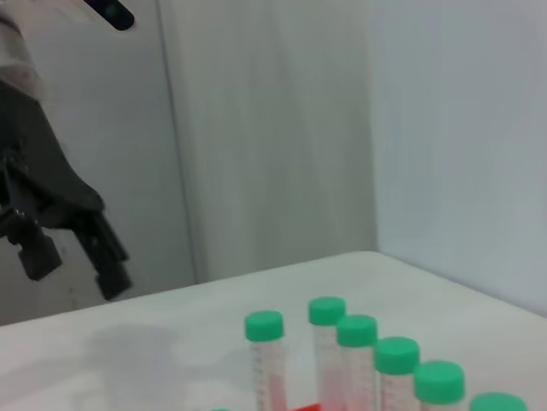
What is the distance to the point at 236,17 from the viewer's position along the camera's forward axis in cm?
162.2

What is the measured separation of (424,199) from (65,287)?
151.3 cm

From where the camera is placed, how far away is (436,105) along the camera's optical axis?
2.508 ft

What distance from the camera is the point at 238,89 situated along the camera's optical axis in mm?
1695

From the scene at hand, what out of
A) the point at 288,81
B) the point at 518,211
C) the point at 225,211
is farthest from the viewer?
the point at 225,211

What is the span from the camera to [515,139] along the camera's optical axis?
65.8 cm

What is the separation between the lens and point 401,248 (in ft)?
2.822

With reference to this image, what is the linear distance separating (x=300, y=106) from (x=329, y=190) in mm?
176

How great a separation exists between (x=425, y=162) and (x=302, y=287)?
18.9 centimetres

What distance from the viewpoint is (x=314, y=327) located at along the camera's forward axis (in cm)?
39.5

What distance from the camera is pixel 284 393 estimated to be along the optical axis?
39.6 cm

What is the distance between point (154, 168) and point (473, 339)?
1616 mm

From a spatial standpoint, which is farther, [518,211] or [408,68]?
[408,68]

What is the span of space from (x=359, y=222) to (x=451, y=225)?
1.841ft

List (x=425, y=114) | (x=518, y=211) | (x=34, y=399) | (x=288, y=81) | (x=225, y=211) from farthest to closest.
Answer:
(x=225, y=211), (x=288, y=81), (x=425, y=114), (x=518, y=211), (x=34, y=399)

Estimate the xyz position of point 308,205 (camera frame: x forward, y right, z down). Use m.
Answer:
(1.490, 0.072, 0.000)

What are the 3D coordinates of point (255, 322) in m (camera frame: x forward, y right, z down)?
(0.378, -0.009, 0.060)

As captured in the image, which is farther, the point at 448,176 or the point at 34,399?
the point at 448,176

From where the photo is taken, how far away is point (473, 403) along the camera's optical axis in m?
0.269

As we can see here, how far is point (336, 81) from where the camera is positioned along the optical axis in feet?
4.265

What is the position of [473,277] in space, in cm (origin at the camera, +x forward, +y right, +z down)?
(74.0, 20.2, 7.3)

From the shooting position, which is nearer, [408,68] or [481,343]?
[481,343]

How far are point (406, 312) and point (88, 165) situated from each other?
153.0 centimetres
